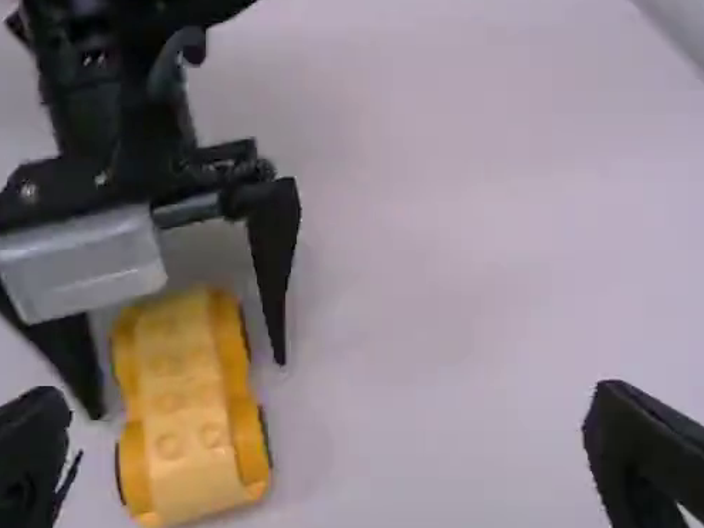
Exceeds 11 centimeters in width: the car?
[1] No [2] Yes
[1] No
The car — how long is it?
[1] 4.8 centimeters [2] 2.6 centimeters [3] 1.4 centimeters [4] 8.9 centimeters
[4] 8.9 centimeters
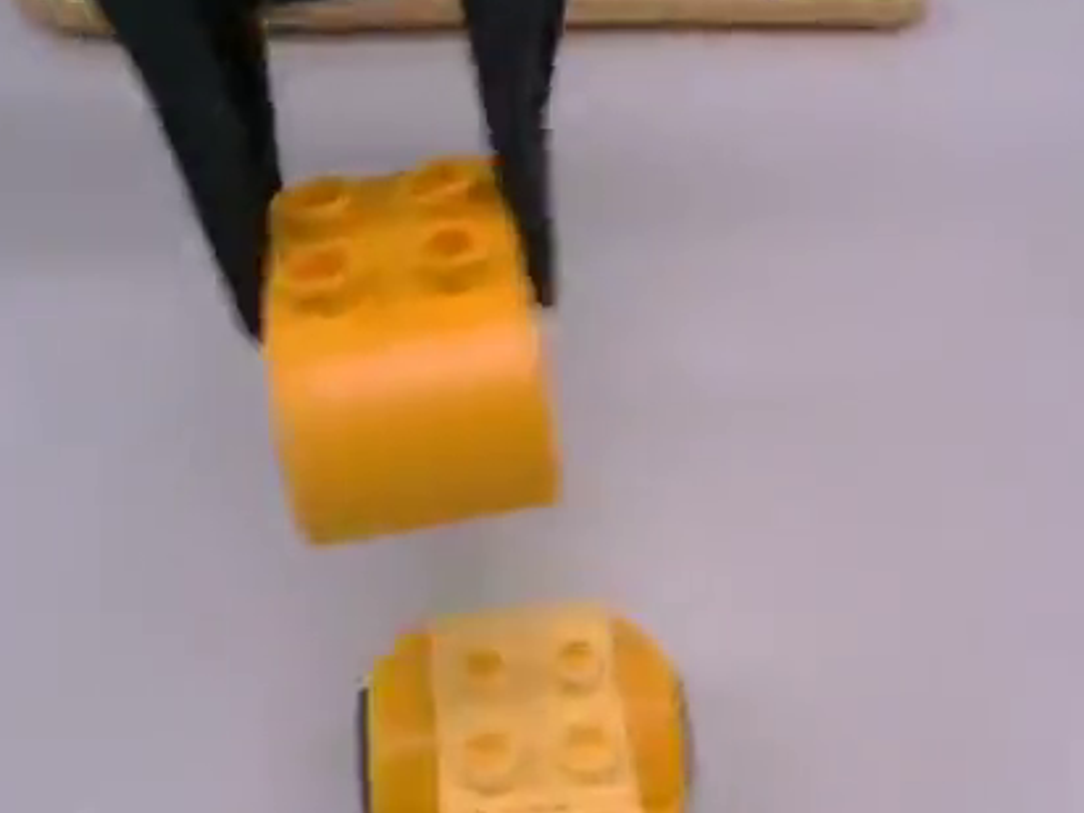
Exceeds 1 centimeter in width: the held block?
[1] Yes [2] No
[1] Yes
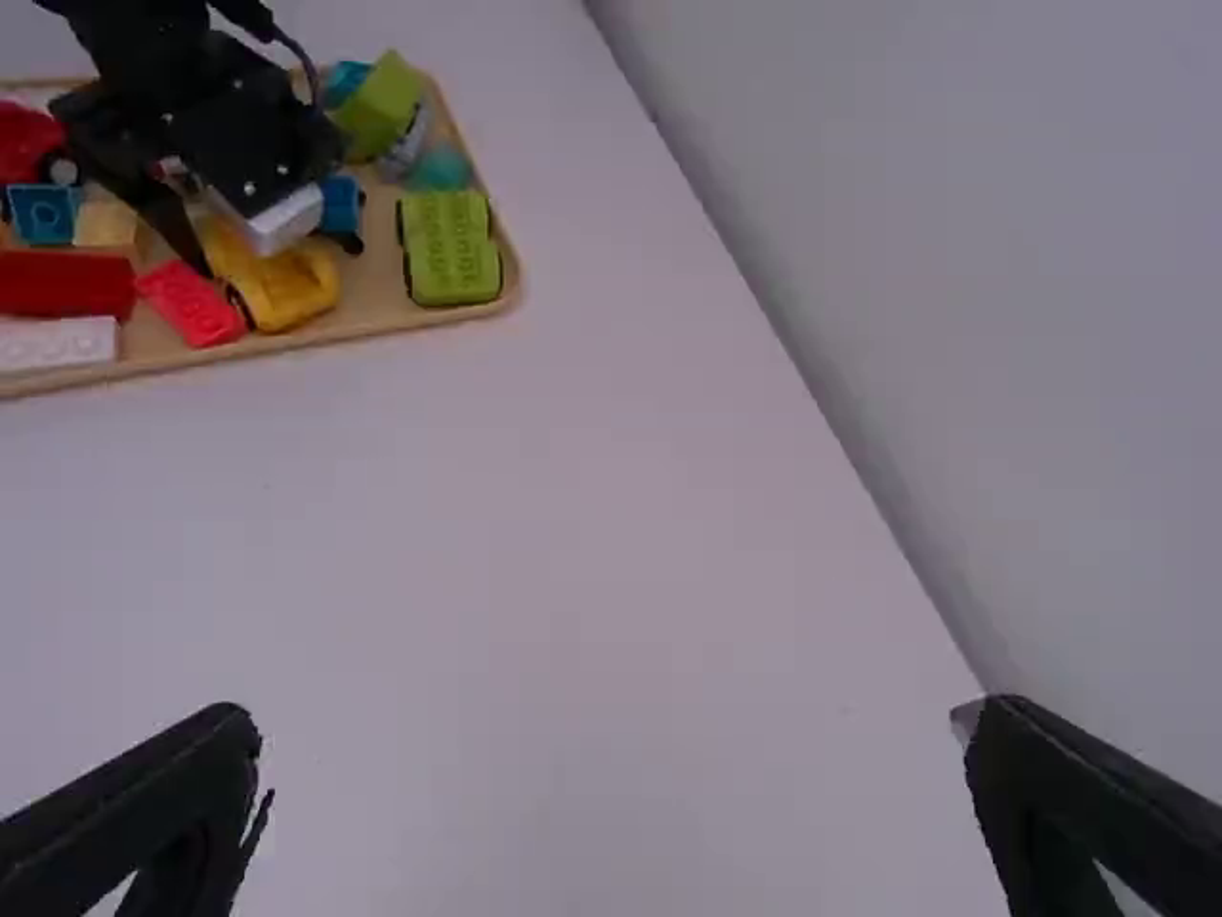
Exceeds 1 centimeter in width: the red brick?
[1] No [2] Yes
[2] Yes
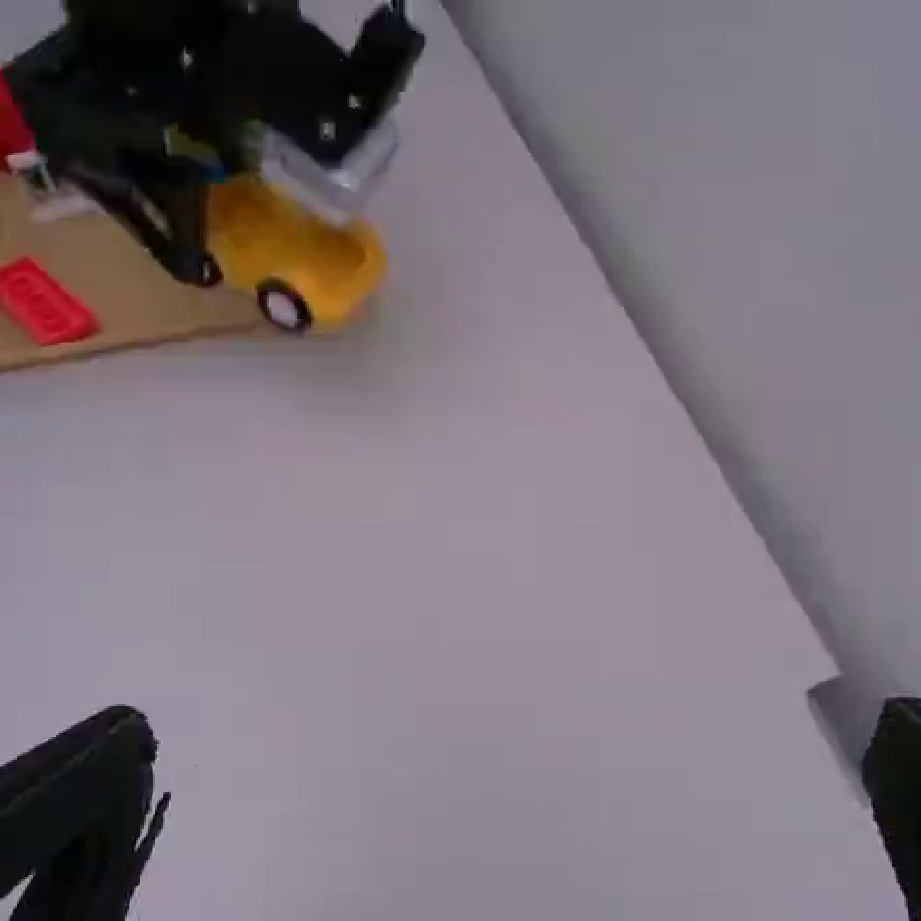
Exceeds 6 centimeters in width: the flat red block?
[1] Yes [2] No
[2] No
